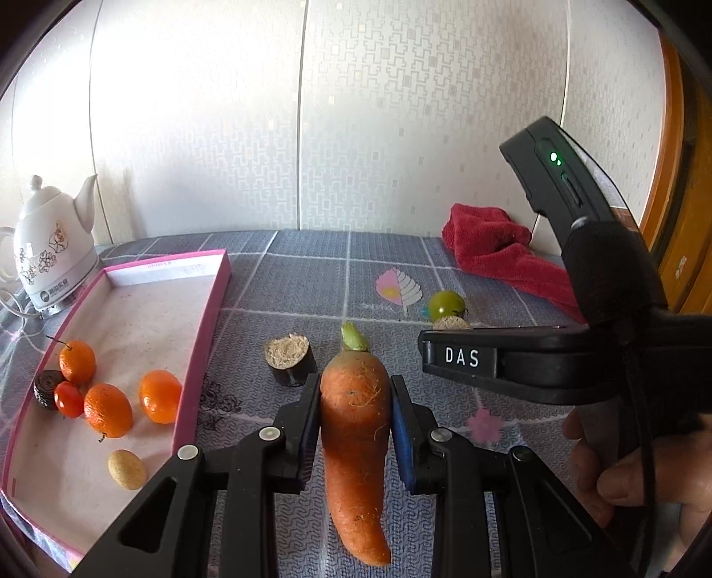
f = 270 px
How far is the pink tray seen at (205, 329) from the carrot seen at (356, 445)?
0.155 m

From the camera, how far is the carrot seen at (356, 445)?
0.094 m

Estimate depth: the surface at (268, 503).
0.052 m

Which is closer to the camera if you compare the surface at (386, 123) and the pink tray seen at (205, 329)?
The pink tray seen at (205, 329)

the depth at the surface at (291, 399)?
0.176 m

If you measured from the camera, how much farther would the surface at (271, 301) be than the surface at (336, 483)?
0.159 m

